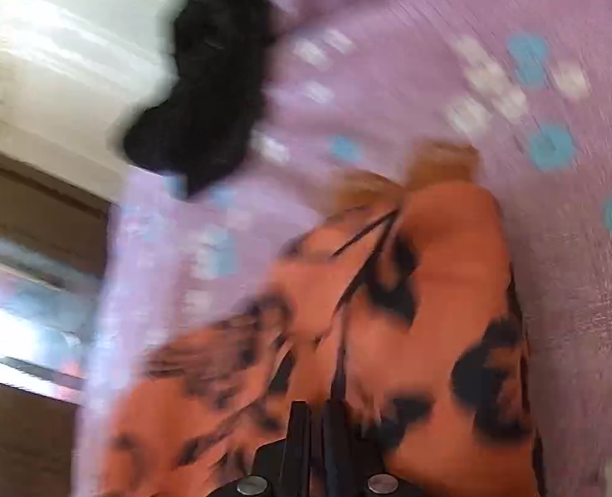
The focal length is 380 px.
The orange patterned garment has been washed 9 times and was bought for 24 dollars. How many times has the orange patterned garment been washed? 9 times
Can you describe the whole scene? A black two-fingered gripper is over an orange garment with a black floral pattern, which lies on a pinkish-purple cloth dotted with white and blue. A dark, crumpled piece of fabric is near the top left. The picture is blurry, and there is a pale surface and a brown area along the left side.
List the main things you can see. Orange patterned garment, black fabric, pinkish-purple patterned cloth, black gripper
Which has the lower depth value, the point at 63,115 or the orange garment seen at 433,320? orange garment seen at 433,320
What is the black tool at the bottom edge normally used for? Gripping and picking things up
